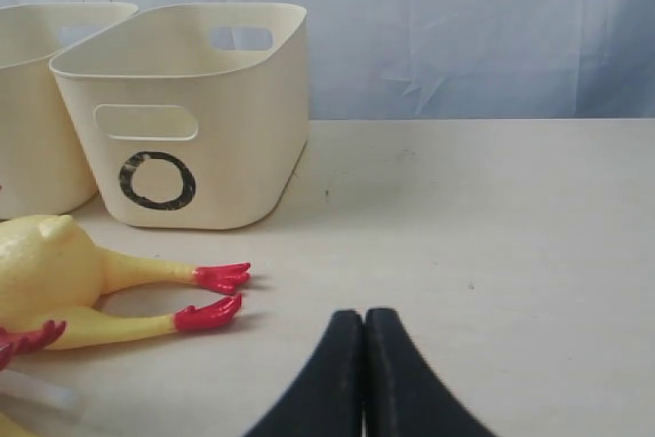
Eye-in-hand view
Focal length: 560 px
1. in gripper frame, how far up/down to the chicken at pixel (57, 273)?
down: 0.100 metres
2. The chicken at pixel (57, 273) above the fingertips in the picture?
yes
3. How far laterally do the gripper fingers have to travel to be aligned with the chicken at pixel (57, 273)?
left: 0.193 metres
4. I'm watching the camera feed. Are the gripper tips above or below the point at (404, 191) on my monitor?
below
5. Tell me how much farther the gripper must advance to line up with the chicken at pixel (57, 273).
about 0.225 metres
